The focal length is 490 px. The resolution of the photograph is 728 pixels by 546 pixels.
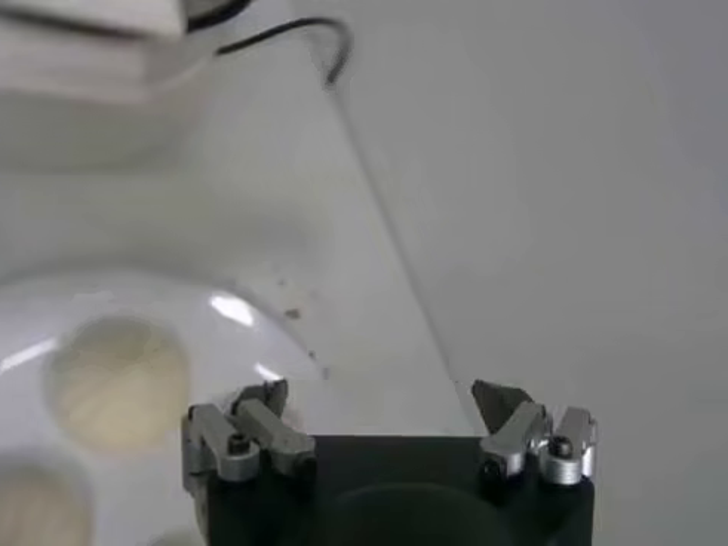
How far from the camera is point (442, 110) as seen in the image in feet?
1.570

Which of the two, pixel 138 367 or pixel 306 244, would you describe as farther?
pixel 306 244

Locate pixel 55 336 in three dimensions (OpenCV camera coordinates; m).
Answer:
(-0.195, 0.040, 0.306)

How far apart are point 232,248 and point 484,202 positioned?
0.233 m

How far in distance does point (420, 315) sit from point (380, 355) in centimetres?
7.4

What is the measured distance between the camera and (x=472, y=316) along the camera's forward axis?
0.499 metres

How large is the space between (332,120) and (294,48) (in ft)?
0.345

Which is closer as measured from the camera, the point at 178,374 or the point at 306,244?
the point at 178,374

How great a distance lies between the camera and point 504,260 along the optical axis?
0.456 metres

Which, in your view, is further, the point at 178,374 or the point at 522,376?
the point at 522,376

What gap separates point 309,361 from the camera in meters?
0.388

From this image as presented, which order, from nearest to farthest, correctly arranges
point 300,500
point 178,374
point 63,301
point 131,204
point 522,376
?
1. point 300,500
2. point 63,301
3. point 178,374
4. point 131,204
5. point 522,376

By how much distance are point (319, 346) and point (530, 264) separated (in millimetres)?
200

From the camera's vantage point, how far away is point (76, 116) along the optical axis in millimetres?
395

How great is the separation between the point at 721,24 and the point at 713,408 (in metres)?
0.256

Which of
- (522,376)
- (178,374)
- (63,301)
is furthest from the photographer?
(522,376)

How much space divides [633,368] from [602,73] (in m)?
0.227

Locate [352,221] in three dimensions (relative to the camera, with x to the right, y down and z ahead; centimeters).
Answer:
(-1.3, -5.3, 51.5)

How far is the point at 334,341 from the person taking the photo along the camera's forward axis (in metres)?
0.440

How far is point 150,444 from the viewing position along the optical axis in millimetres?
316

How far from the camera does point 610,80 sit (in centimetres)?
35.9

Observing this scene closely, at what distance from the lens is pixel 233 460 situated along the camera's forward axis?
138 millimetres

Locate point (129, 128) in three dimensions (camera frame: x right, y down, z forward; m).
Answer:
(-0.200, -0.123, 0.417)
